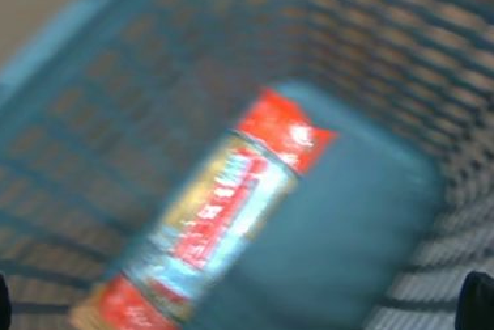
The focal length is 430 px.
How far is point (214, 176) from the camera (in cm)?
44.7
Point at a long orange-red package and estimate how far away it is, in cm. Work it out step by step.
Pixel: (136, 309)
Edge pixels: (172, 204), (236, 260)
Apparent span = √((236 − 172)² + (260 − 204)²) = 85 px
Real span ≈ 8.7 cm
Distance = focal length × real span ÷ apparent span = 430 × 8.7 ÷ 85 = 44.0 cm
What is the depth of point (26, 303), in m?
0.365
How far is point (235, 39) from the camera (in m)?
0.393
